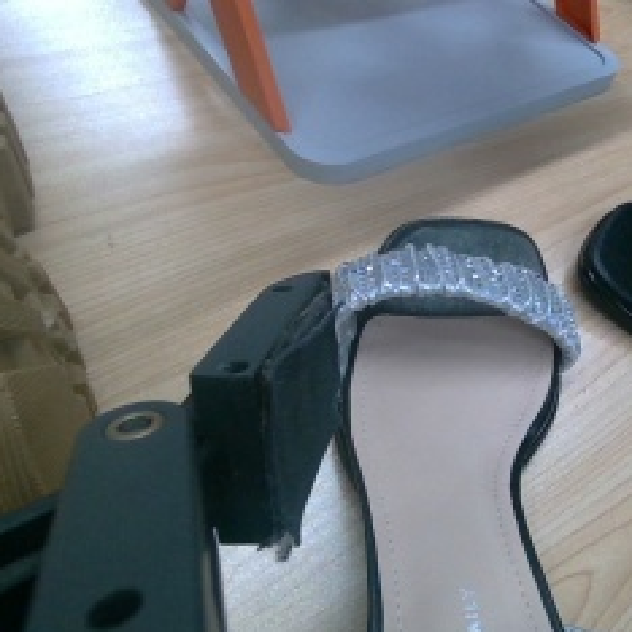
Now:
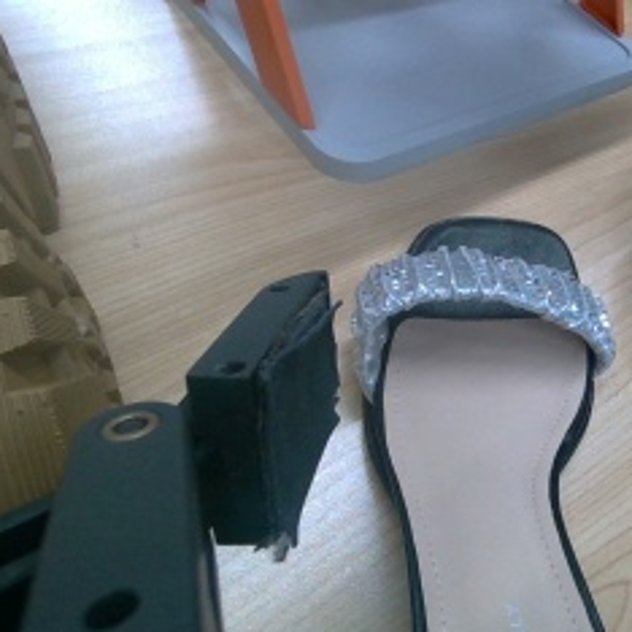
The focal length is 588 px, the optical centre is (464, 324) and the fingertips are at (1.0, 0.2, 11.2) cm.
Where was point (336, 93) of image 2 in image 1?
[312, 97]
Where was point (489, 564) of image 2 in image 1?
[447, 553]
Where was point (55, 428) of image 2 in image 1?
[12, 412]
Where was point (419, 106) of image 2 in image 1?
[395, 111]
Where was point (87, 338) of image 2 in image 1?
[53, 332]
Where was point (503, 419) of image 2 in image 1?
[468, 414]
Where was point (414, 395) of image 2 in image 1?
[381, 389]
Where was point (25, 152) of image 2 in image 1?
[0, 153]
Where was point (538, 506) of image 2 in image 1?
[499, 498]
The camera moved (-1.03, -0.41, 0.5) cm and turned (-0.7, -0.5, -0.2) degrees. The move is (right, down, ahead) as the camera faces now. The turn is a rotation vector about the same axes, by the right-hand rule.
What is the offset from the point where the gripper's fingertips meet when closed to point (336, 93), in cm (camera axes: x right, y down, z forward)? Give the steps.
Same point in image 1: (312, 97)
Lens distortion: small
With the camera's turn undone = (312, 97) rotated by (0.7, 0.5, 0.2) degrees = (318, 89)
Disparity in x = 318 − 336 = -18 px
Pixels from centre = 318 − 464 = -146 px
Depth = (focal length × move right − pixels from centre × move ahead) ÷ disparity = (588 × (-1.03) − (-146) × 0.5) ÷ (-18) = (-605.64 − (-73)) ÷ (-18) = -532.64 ÷ (-18) = 29.6 cm
Right of the camera = (x − centre x) × depth ÷ focal length = (336 − 464) × 29.6 ÷ 588 = -6.4 cm
Down from the camera = (y − centre y) × depth ÷ focal length = (93 − 324) × 29.6 ÷ 588 = -11.6 cm
Offset = (right, down, depth) − fingertips = (-6.4, -11.6, 29.6) − (1.0, 0.2, 11.2) = (-7.4, -11.8, 18.4) cm
Between the fingers? no
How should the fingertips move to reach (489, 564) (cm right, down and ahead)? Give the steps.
Same point in image 1: (447, 553)
Lens distortion: small
With the camera's turn undone = (447, 553) rotated by (0.7, 0.5, 0.2) degrees = (451, 545)
Disparity in x = 451 − 489 = -38 px
Pixels from centre = 451 − 464 = -13 px
Depth = (focal length × move right − pixels from centre × move ahead) ÷ disparity = (588 × (-1.03) − (-13) × 0.5) ÷ (-38) = (-605.64 − (-6.5)) ÷ (-38) = -599.14 ÷ (-38) = 15.8 cm
Right of the camera = (x − centre x) × depth ÷ focal length = (489 − 464) × 15.8 ÷ 588 = 0.7 cm
Down from the camera = (y − centre y) × depth ÷ focal length = (564 − 324) × 15.8 ÷ 588 = 6.4 cm
Offset = (right, down, depth) − fingertips = (0.7, 6.4, 15.8) − (1.0, 0.2, 11.2) = (-0.3, 6.2, 4.6) cm
Between the fingers? no
